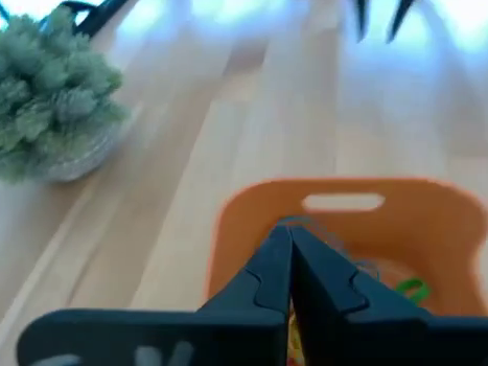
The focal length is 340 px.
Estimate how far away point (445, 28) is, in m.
0.438
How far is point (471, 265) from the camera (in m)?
0.179
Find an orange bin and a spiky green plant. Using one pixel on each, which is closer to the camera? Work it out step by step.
Orange bin: pixel (421, 233), depth ≈ 20.9 cm
Spiky green plant: pixel (17, 89), depth ≈ 23.8 cm
Depths: 20.9 < 23.8
Answer: orange bin
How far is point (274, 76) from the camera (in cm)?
40.8
